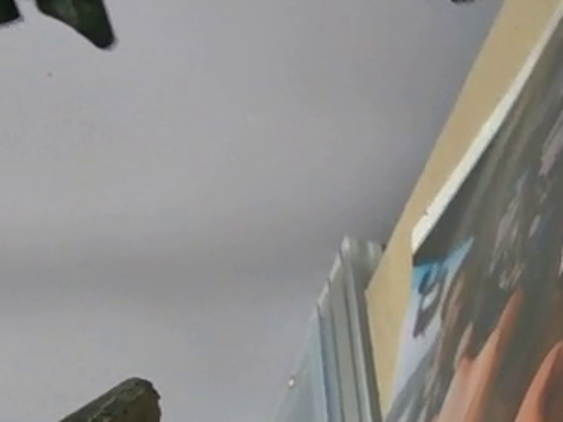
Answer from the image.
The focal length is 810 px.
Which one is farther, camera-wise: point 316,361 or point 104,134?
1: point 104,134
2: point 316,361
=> 2
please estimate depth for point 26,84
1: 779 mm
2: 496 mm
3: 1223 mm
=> 2
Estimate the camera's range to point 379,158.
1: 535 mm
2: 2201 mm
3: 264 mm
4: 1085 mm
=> 1
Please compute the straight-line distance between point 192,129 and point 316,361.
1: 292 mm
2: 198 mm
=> 2
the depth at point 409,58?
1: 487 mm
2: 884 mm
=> 1
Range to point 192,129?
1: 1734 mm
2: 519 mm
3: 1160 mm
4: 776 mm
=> 2
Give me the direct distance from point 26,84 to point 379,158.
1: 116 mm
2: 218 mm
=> 2
